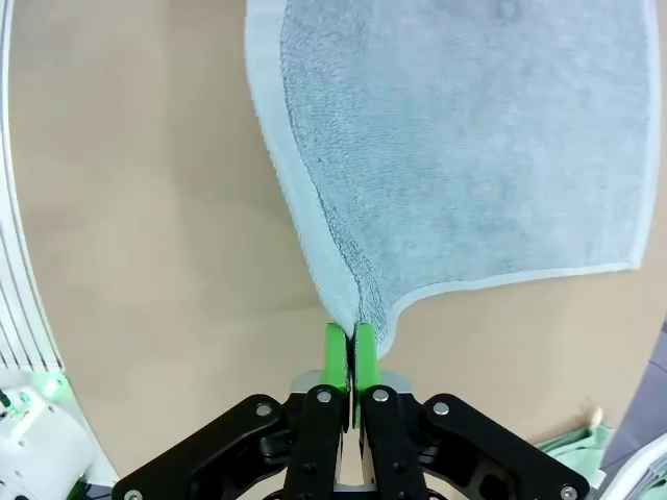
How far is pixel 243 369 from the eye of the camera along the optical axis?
25.7cm

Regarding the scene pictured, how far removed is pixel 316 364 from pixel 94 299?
0.17 meters

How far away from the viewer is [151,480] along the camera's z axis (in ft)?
0.24

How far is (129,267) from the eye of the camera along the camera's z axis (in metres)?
0.22

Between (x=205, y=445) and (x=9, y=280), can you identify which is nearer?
(x=205, y=445)

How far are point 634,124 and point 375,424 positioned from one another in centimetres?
30.6

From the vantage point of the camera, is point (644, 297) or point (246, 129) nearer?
point (246, 129)

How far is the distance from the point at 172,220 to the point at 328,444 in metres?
0.18

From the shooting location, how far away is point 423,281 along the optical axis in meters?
0.25

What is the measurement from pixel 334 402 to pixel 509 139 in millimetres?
201

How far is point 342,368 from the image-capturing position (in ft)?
0.40

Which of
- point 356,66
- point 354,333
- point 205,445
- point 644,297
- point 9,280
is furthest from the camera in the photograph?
point 9,280

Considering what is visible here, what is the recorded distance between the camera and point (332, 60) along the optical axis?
183 mm

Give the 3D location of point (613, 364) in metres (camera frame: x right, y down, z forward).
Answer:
(0.295, 0.112, 0.312)

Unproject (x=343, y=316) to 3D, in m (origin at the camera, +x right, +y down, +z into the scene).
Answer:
(0.003, 0.022, 0.141)

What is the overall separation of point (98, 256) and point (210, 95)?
0.13 meters

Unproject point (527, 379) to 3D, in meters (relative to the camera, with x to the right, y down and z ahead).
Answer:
(0.172, 0.108, 0.296)

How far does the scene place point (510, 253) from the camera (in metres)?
0.25

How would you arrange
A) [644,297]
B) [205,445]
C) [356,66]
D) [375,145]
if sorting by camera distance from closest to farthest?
[205,445], [356,66], [375,145], [644,297]

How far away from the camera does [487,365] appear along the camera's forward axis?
0.924 feet

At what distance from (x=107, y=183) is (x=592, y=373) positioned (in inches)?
17.64

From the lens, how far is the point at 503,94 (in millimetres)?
208

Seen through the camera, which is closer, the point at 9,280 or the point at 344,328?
the point at 344,328
